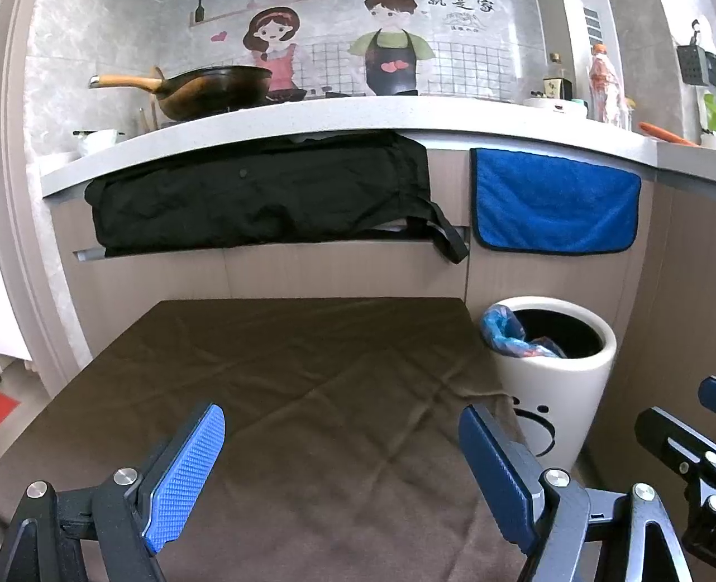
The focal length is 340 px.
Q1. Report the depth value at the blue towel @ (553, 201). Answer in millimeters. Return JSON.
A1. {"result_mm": 501}

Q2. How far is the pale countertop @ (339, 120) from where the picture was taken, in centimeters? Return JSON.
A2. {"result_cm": 47.7}

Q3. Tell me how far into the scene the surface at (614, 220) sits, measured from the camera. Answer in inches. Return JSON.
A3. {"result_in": 19.7}

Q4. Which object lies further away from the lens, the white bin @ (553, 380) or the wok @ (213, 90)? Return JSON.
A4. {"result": "wok"}

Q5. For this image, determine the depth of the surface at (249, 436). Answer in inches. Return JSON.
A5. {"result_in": 11.8}

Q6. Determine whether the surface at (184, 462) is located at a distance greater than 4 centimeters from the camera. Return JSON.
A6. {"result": true}

